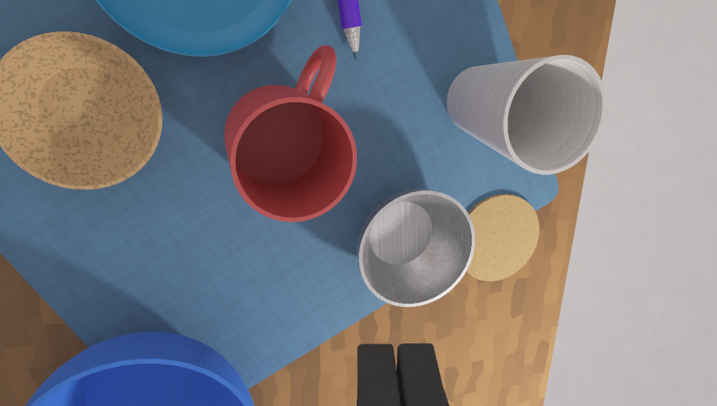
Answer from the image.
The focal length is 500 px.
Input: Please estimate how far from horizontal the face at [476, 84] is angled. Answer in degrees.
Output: 84°
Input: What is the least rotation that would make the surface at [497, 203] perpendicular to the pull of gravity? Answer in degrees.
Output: 0°
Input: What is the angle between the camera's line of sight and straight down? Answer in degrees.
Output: 24°
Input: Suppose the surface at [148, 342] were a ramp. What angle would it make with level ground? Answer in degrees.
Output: 82°
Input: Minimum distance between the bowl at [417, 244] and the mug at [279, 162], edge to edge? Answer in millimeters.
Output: 51 mm
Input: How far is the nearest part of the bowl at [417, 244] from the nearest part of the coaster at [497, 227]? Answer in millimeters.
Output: 21 mm
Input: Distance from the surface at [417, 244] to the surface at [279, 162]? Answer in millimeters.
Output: 150 mm
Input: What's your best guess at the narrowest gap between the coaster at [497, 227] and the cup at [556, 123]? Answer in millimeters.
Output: 65 mm
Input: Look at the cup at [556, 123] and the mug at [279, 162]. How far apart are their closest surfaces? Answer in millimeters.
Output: 99 mm
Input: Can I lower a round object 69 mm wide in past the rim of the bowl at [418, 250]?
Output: Yes
